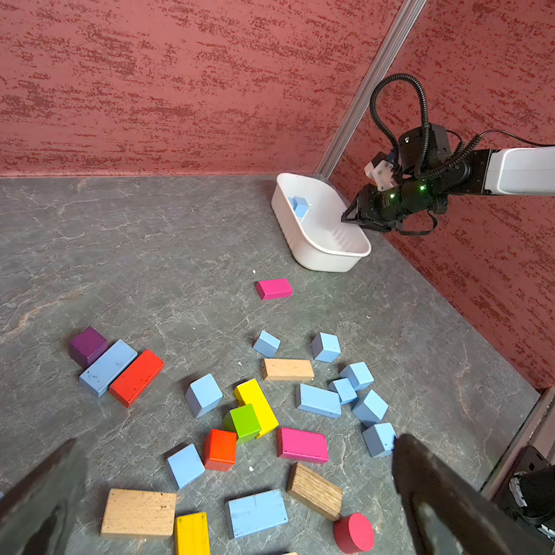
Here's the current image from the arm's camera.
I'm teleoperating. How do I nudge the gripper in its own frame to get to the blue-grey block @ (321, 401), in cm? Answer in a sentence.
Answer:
It's 11.2 centimeters right, 24.6 centimeters down and 24.2 centimeters forward in the gripper's frame.
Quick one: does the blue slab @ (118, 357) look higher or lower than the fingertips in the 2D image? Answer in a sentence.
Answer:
In the 2D image, the blue slab @ (118, 357) appears higher than the fingertips.
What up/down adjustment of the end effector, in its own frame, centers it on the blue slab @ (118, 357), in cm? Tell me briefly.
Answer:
Move the gripper 15.9 centimeters down.
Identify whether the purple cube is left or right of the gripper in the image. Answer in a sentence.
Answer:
With respect to the fingers, the purple cube is located on the left.
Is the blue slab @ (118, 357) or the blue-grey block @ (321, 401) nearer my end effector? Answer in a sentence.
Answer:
Looking at the blue slab @ (118, 357) and the blue-grey block @ (321, 401), the one closer to the robot's fingers is the blue slab.
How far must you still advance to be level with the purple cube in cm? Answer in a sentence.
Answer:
The fingertips would draw even with the purple cube after a forward move of 21.9 centimeters.
